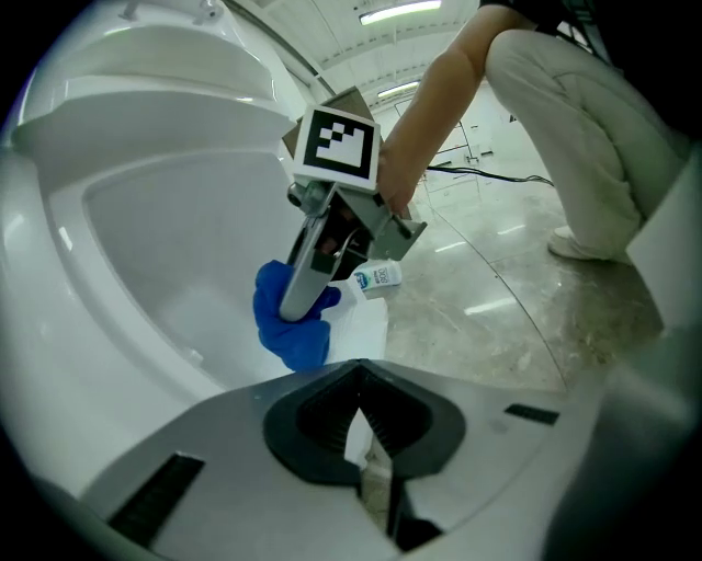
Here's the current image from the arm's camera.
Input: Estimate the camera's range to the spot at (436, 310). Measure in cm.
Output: 31 cm
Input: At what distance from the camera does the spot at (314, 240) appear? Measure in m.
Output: 0.13 m
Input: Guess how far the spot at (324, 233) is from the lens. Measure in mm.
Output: 130 mm
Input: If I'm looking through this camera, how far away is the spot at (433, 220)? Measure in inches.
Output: 28 in
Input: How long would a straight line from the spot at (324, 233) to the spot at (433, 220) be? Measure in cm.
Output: 74 cm
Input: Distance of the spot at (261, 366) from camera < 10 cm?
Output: no
